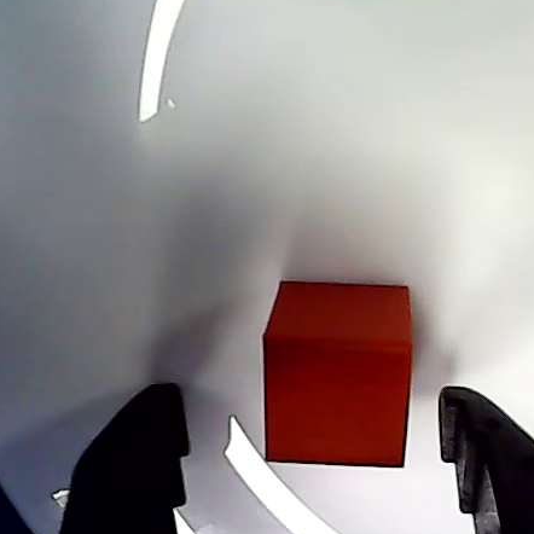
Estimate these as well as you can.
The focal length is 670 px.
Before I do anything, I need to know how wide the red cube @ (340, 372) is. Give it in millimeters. Approximately 20 millimeters.
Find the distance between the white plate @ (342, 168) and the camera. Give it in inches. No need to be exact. Estimated at 4 inches.
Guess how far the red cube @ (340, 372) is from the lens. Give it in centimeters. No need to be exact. 9 centimeters.
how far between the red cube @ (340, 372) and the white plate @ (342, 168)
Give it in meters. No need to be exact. Straight line: 0.03 meters.
